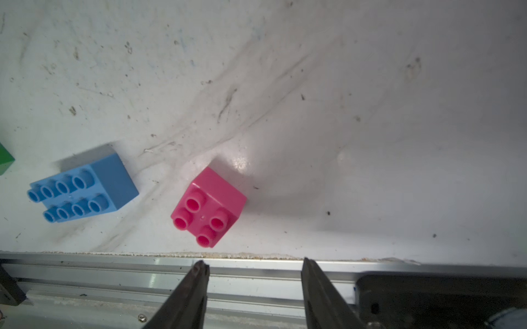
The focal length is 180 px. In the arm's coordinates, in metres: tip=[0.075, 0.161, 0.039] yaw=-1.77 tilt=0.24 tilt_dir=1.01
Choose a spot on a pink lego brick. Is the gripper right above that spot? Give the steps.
Pink lego brick: pixel (209, 208)
Going straight down, the gripper lands at: (267, 228)
Error right in the image ≈ -0.029 m
Error up in the image ≈ 0.024 m
Image right, in the arm's axes = (cos(yaw), sin(yaw)) = (cos(-1.77), sin(-1.77)) = (-0.198, -0.980)
Image up, in the arm's axes = (-sin(yaw), cos(yaw)) = (0.980, -0.198)
Move = error right * image right + error up * image up = -0.029 * (-0.198, -0.980) + 0.024 * (0.980, -0.198) = (0.029, 0.024) m
Target = tip + move = (0.075, 0.161) + (0.029, 0.024) = (0.104, 0.185) m
Distance to move = sqrt(0.029^2 + 0.024^2) = 0.038 m
Lined up (within 0.02 m)? 0.038 >= 0.02, so no
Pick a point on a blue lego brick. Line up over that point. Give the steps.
Blue lego brick: pixel (94, 189)
Going straight down, the gripper lands at: (267, 228)
Error right in the image ≈ -0.107 m
Error up in the image ≈ 0.026 m
Image right, in the arm's axes = (cos(yaw), sin(yaw)) = (cos(-1.77), sin(-1.77)) = (-0.198, -0.980)
Image up, in the arm's axes = (-sin(yaw), cos(yaw)) = (0.980, -0.198)
Move = error right * image right + error up * image up = -0.107 * (-0.198, -0.980) + 0.026 * (0.980, -0.198) = (0.047, 0.100) m
Target = tip + move = (0.075, 0.161) + (0.047, 0.100) = (0.122, 0.261) m
Distance to move = sqrt(0.047^2 + 0.100^2) = 0.110 m
Lined up before moving (within 0.02 m)? 0.110 >= 0.02, so no
